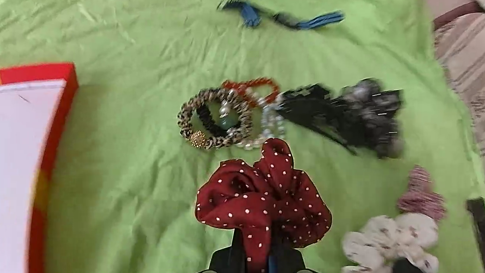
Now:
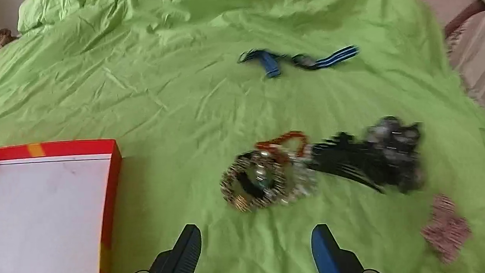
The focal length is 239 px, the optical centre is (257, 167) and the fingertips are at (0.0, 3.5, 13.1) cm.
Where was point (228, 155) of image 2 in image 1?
[191, 92]
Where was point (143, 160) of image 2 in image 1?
[99, 89]
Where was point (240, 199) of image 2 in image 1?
[198, 135]
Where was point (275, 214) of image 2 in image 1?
[236, 158]
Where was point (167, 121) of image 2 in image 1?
[132, 54]
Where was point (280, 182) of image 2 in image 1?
[245, 123]
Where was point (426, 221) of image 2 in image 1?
[403, 191]
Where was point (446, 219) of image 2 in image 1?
[423, 193]
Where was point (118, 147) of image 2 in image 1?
[75, 73]
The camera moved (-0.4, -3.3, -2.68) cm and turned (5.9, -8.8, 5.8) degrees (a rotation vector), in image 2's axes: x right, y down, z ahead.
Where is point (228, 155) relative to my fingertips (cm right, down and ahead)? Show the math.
Match in image 1: (191, 92)
Lens distortion: too large to triangulate
Depth ≈ 26.2 cm
Right of the camera = (x - centre x) · depth / focal length = (228 - 257) · 26.2 / 239 = -3.2 cm
Down from the camera = (y - centre y) · depth / focal length = (155 - 167) · 26.2 / 239 = -1.3 cm
Offset = (right, down, depth) - fingertips = (-3.2, -1.3, 26.2) - (0.0, 3.5, 13.1) = (-3.2, -4.8, 13.1) cm
Would closing now pinch that exact spot? no
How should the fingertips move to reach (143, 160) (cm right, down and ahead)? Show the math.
Match in image 1: (99, 89)
Lens distortion: too large to triangulate
Depth ≈ 24.2 cm
Right of the camera ≈ -12.6 cm
Down from the camera ≈ -0.8 cm
Offset = (right, down, depth) - fingertips = (-12.6, -0.8, 24.2) - (0.0, 3.5, 13.1) = (-12.6, -4.3, 11.1) cm
Would closing now pinch that exact spot? no
